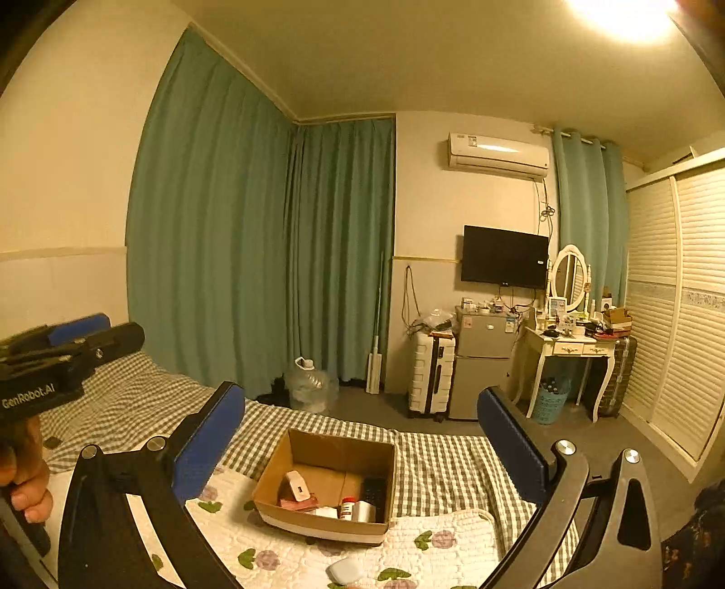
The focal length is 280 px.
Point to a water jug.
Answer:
(313, 385)

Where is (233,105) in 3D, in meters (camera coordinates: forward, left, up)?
(1.353, 0.850, 1.307)

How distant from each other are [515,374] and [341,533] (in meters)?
2.136

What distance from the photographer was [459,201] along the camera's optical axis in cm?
207.0

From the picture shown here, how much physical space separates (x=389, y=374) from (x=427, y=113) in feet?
7.745

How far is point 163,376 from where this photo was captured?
82.1 cm

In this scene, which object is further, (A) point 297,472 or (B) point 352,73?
(B) point 352,73

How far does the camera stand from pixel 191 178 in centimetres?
119.6

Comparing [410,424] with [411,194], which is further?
[411,194]

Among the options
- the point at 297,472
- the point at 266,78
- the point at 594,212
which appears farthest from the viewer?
the point at 594,212

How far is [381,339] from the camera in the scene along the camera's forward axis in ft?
7.741

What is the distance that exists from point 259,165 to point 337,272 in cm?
111.2

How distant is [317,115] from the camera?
2206 mm

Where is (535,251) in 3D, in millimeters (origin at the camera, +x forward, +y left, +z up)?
(1893, -1371, 422)

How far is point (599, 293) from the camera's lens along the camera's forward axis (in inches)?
69.30

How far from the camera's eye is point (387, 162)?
2.173m

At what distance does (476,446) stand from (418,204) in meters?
1.960

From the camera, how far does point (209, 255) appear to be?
4.684 feet
